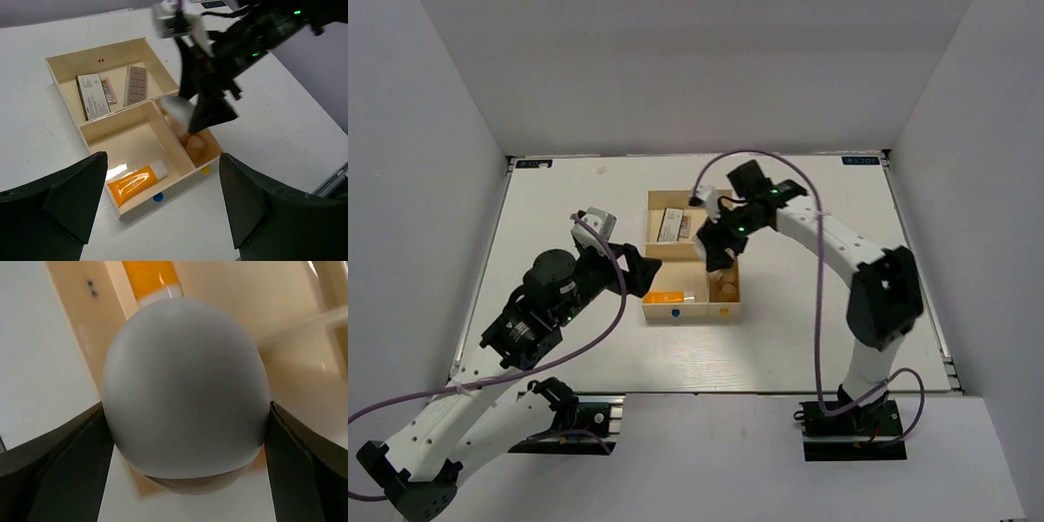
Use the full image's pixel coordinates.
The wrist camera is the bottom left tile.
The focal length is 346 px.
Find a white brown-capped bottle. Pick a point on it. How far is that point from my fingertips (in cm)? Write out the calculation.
Where the fingertips would meet: pixel (190, 408), depth ≈ 14.9 cm
White brown-capped bottle: pixel (182, 383), depth ≈ 11.9 cm
Forward = object depth - fingertip depth = 11.9 - 14.9 = -3.0 cm
Right of the fingertips ≈ -0.1 cm
Down from the fingertips ≈ -1.2 cm
Straight-line distance = sqrt(forward^2 + right^2 + down^2) = sqrt((-3.0)^2 + (-0.1)^2 + (-1.2)^2) = 3.2 cm
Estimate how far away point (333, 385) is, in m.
0.23
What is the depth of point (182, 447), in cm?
12.7
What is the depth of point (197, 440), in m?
0.13
